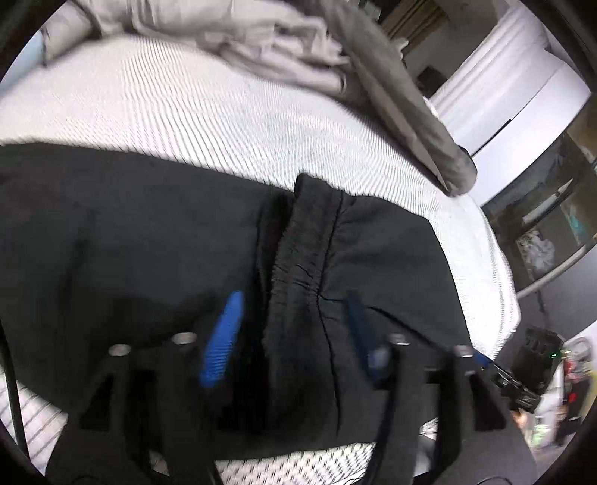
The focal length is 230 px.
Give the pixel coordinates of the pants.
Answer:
(130, 231)

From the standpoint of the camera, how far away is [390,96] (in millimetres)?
505

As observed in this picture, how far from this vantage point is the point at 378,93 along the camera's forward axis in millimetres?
510

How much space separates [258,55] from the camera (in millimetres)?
414

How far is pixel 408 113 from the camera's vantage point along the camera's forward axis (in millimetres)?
509
